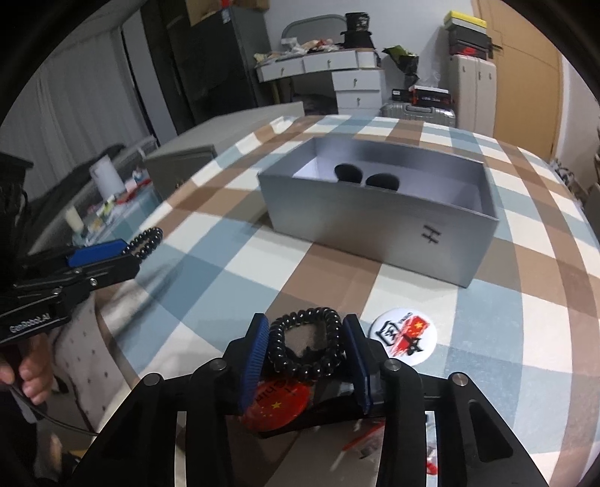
I need the actual distance from the red badge seen at column 279, row 407 to the white badge seen at column 404, row 333, not the on-screen one. Answer in mm. Leave out the unit. -> 83
How much distance separates the camera from the white badge seen at column 404, row 333 in mm? Leave out the unit. -> 126
Estimate the distance from the camera to the open grey box seen at column 379, row 232. Answer in mm. Leave out the unit. -> 156
